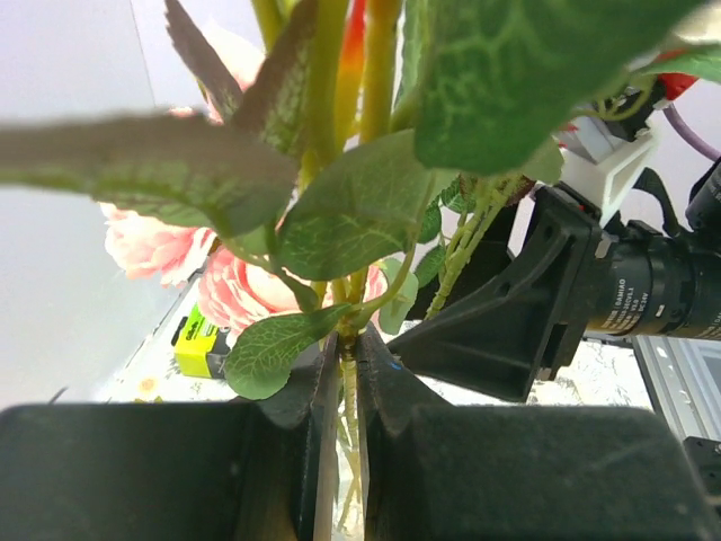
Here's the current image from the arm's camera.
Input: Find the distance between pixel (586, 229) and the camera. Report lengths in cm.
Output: Its depth is about 18.6 centimetres.
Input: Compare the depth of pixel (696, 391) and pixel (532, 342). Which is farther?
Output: It would be pixel (696, 391).
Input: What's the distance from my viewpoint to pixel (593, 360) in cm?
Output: 65.1 centimetres or so.
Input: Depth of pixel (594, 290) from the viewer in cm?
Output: Approximately 20.5 centimetres.
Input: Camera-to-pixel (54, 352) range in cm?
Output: I'd say 48.8 centimetres.
